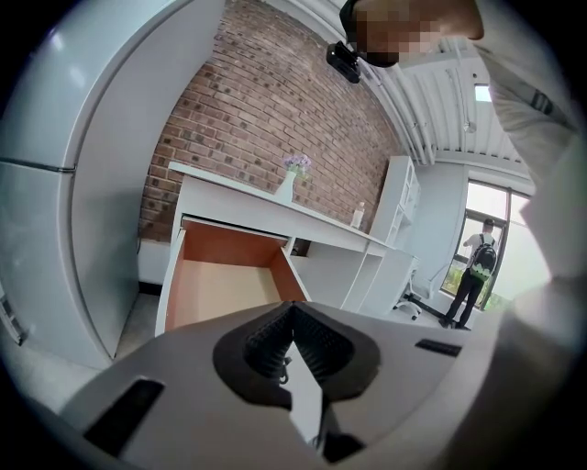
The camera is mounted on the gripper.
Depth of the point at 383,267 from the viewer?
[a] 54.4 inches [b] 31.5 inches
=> [a] 54.4 inches
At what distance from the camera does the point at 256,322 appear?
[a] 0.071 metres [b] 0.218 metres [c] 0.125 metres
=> [a] 0.071 metres
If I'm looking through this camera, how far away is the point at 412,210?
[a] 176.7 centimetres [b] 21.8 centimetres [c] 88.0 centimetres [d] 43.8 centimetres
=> [a] 176.7 centimetres
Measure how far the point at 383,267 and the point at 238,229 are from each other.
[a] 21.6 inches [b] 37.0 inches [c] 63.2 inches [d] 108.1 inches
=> [c] 63.2 inches
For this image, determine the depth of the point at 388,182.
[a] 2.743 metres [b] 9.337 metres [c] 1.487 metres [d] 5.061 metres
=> [c] 1.487 metres
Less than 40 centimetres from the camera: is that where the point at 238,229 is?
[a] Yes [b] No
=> [a] Yes
